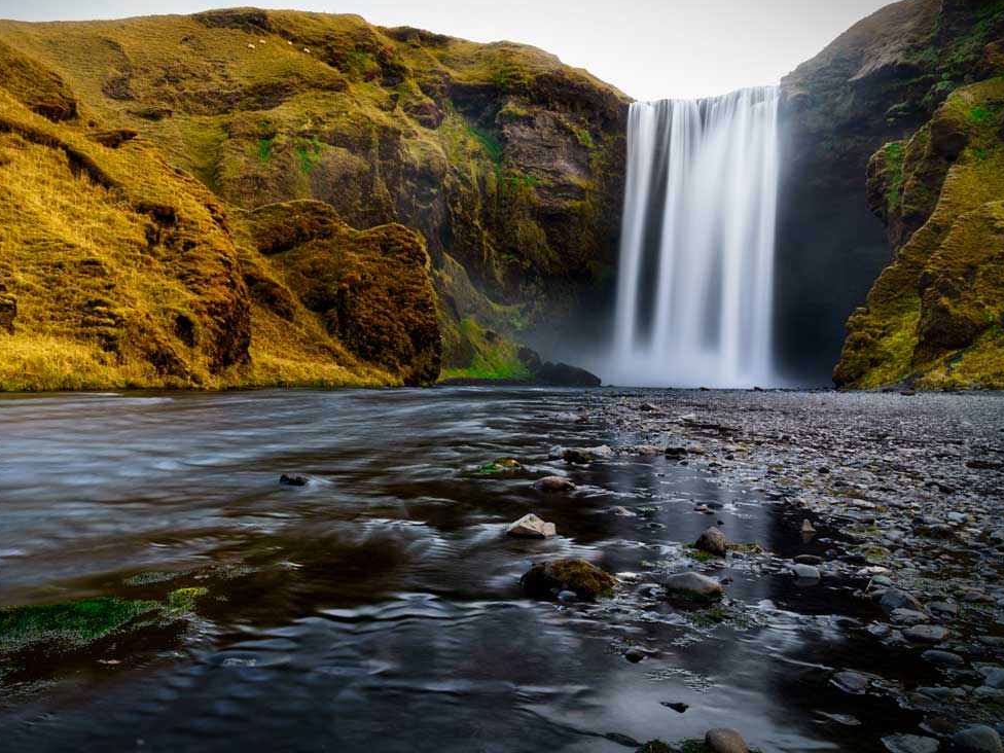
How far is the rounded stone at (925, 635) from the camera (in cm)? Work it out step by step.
Edges: (902, 631), (948, 635)
Actual size ≈ 26.6 cm
Apparent size = √((948 - 902)² + (635 - 631)²) = 46 px
Focal length ≈ 580 px
Distance from the camera = focal length · actual size / apparent size = 580 · 26.6 / 46 = 335.4 cm
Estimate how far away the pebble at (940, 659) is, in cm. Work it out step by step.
Edges: (921, 655), (964, 662)
Actual size ≈ 23.0 cm
Apparent size = √((964 - 921)² + (662 - 655)²) = 44 px
Distance from the camera = focal length · actual size / apparent size = 580 · 23.0 / 44 = 303.2 cm
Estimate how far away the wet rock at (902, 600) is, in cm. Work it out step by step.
Edges: (880, 593), (920, 607)
Actual size ≈ 27.8 cm
Apparent size = √((920 - 880)² + (607 - 593)²) = 42 px
Distance from the camera = focal length · actual size / apparent size = 580 · 27.8 / 42 = 383.9 cm
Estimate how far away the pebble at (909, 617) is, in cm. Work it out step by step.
Edges: (889, 613), (930, 619)
Actual size ≈ 25.3 cm
Apparent size = √((930 - 889)² + (619 - 613)²) = 41 px
Distance from the camera = focal length · actual size / apparent size = 580 · 25.3 / 41 = 357.9 cm
